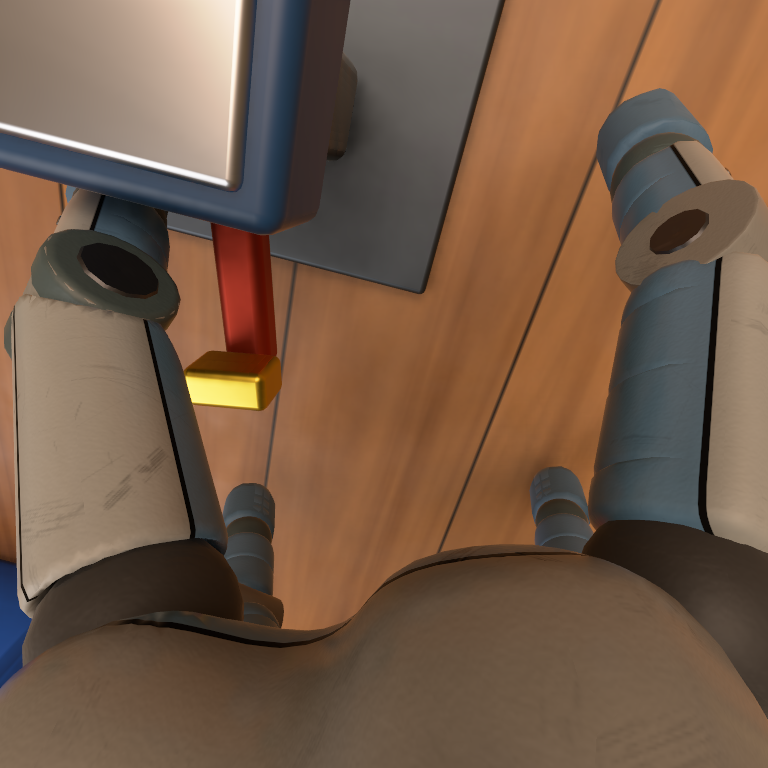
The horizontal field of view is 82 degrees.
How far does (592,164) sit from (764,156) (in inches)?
2.18

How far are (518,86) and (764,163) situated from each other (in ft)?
0.288

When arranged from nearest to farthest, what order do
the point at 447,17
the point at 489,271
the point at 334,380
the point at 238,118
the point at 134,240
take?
the point at 238,118
the point at 134,240
the point at 447,17
the point at 489,271
the point at 334,380

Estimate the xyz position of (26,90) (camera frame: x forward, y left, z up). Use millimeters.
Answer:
(63, 51, 42)

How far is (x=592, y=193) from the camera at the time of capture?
159 millimetres

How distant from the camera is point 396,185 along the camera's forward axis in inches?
6.34

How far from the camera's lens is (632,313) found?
6.9cm

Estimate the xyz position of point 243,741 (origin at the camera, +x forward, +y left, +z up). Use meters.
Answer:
(0.035, 0.011, -0.028)

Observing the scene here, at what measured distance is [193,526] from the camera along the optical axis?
54 mm

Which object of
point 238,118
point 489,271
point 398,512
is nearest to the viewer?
point 238,118

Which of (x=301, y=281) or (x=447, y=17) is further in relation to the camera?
(x=301, y=281)

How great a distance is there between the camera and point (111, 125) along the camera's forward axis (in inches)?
2.52

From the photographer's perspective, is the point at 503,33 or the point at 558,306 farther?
the point at 558,306

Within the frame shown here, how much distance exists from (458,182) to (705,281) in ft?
0.391

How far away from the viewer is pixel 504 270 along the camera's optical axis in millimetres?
174

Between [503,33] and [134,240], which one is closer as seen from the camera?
[134,240]

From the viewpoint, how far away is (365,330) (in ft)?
0.629

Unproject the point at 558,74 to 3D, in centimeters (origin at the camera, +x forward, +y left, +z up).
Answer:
(14.6, -5.8, 10.2)

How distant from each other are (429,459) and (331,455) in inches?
1.94

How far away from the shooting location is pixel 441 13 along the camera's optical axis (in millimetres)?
138

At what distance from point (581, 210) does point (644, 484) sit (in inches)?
5.54

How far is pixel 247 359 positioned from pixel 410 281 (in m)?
0.088

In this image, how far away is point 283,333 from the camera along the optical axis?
19.7 centimetres
